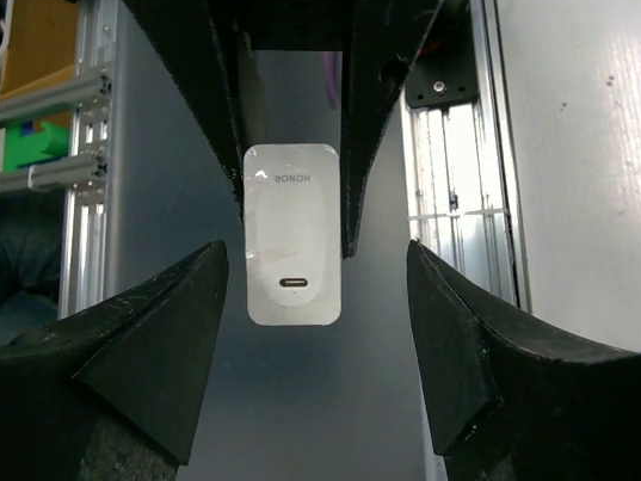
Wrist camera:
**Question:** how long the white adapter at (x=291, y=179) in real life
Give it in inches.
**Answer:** 2.2

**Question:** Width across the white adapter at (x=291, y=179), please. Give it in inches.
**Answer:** 1.1

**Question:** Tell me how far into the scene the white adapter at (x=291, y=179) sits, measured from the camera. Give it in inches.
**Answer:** 5.6

